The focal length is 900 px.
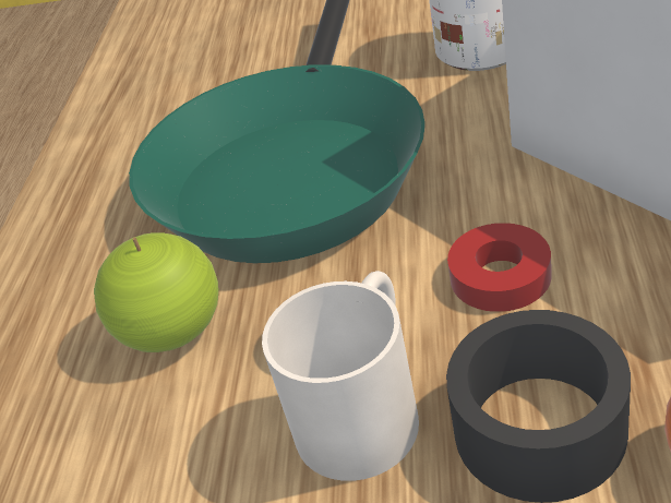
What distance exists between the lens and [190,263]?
591 millimetres

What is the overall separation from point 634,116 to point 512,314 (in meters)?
0.184

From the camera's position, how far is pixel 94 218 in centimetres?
76.3

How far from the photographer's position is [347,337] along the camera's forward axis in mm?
543

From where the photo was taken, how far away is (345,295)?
1.703ft

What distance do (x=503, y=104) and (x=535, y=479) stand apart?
405mm

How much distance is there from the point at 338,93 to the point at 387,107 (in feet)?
0.188

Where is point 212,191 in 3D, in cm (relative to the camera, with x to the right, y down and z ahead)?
(-10.3, -5.0, 75.5)

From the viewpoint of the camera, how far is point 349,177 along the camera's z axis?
2.410 feet

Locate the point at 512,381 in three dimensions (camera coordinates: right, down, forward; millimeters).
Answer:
(108, 80, 545)

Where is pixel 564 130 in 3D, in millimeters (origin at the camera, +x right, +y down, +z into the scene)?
(174, -92, 671)

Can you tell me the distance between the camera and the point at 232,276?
672 mm

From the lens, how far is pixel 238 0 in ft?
3.444

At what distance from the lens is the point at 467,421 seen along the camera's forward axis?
471mm

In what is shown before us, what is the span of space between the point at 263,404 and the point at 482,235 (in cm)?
19.3

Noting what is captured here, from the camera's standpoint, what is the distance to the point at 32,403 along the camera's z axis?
0.611 meters
